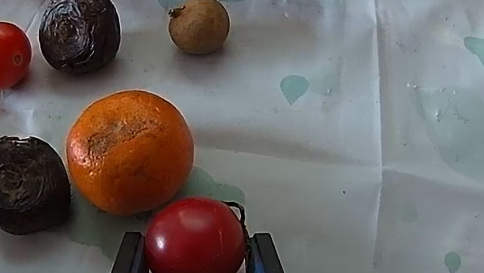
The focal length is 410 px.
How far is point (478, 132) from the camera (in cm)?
15.1
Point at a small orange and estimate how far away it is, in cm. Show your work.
Pixel: (129, 148)
Edge pixels: (68, 168), (191, 137)
Apparent size = sqrt((191 - 68)^2 + (168 - 137)^2) = 127 px
Physical size ≈ 4.1 cm
Depth = focal length * physical size / apparent size = 410 * 4.1 / 127 = 13.2 cm
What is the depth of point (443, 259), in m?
0.13
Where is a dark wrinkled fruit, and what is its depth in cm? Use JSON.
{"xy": [21, 179], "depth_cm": 13.2}
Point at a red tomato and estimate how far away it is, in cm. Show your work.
Pixel: (196, 240)
Edge pixels: (145, 243), (245, 243)
Apparent size = 245 - 145 = 100 px
Physical size ≈ 2.7 cm
Depth = focal length * physical size / apparent size = 410 * 2.7 / 100 = 11.1 cm
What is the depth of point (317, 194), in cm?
14.3
